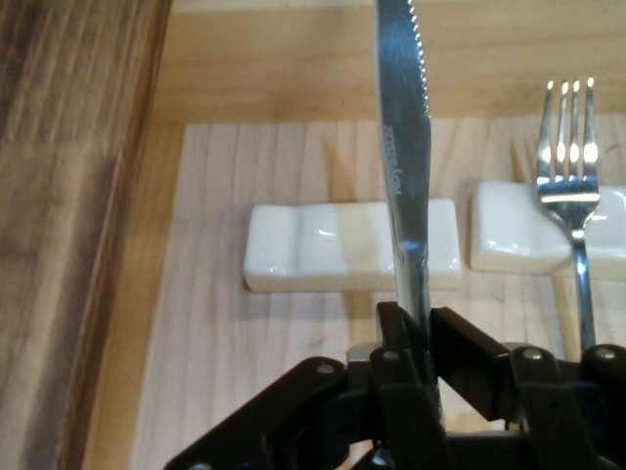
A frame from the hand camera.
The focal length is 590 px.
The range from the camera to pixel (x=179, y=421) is 28.7 cm.
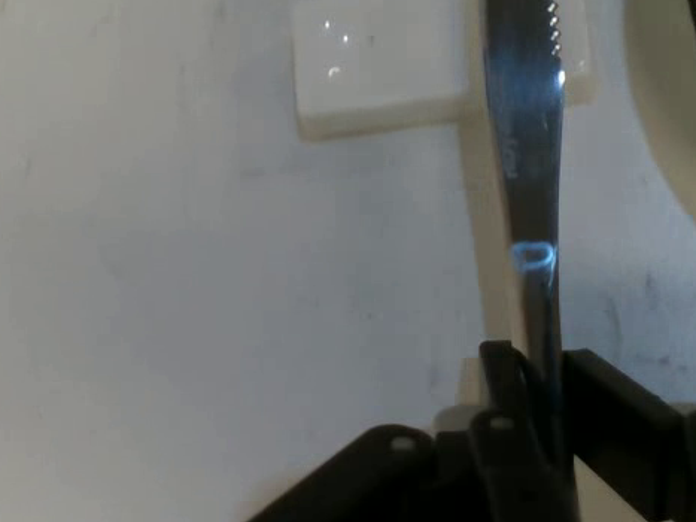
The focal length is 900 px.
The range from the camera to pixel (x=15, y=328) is 25.2 cm.
